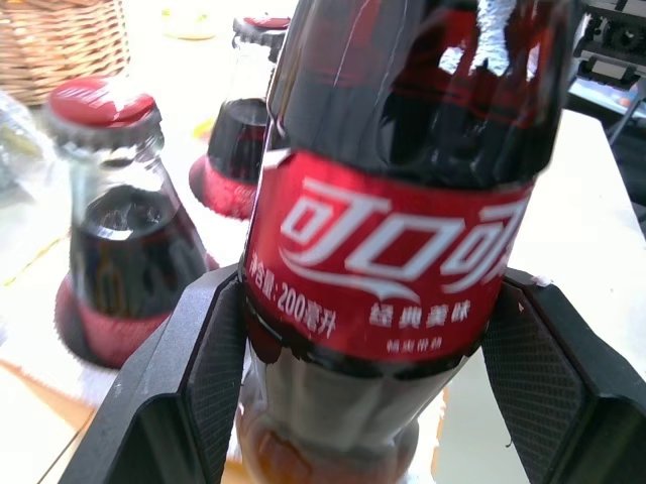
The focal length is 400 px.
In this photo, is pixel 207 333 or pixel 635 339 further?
pixel 635 339

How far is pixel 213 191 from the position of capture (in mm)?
199

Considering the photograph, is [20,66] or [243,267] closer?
[243,267]

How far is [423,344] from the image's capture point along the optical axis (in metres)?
0.067

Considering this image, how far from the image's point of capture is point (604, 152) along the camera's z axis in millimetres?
555

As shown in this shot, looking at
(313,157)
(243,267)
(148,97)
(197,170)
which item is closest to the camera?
(313,157)

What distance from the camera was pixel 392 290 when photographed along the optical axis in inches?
2.45

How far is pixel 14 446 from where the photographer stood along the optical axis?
19.2cm

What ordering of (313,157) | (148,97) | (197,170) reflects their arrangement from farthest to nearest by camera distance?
(197,170) → (148,97) → (313,157)

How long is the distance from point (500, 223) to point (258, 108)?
0.449 ft

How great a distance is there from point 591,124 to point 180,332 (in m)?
0.739

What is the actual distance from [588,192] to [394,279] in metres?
0.513

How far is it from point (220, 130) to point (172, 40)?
16.43 inches

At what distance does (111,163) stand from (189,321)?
0.063 meters

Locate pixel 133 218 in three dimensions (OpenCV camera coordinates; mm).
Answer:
(-56, -7, 117)

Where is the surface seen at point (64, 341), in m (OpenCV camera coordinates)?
(-0.092, 0.035, 0.139)

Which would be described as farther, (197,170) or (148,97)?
(197,170)

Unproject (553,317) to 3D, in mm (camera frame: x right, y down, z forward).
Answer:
(41, 13, 70)

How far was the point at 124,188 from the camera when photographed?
0.113 m

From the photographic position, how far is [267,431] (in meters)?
0.095

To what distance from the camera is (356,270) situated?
62 millimetres

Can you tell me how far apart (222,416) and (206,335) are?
1.7 centimetres

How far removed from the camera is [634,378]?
0.195 feet
